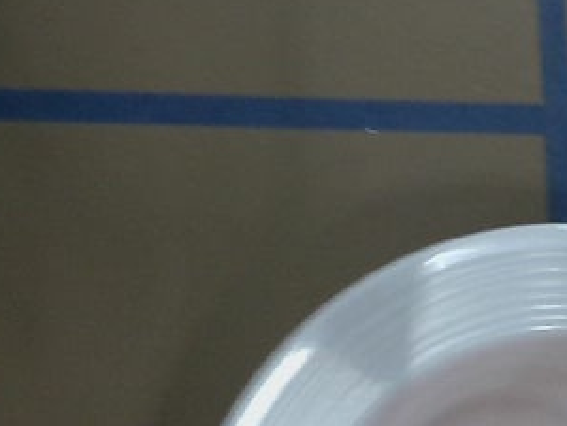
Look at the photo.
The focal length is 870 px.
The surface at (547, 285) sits 24 cm from the camera.
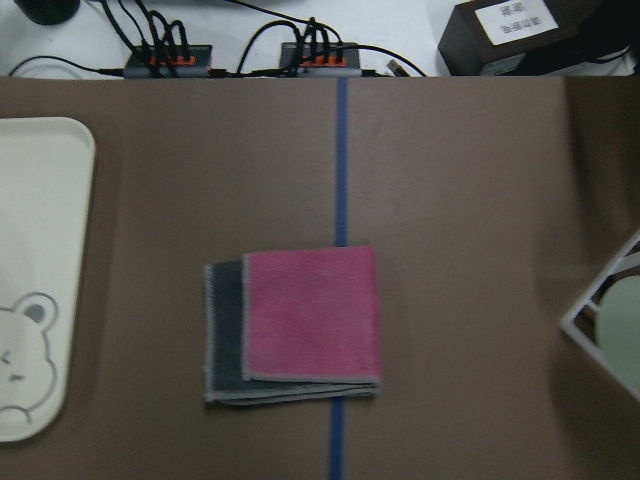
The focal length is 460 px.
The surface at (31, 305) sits 37 cm from the camera.
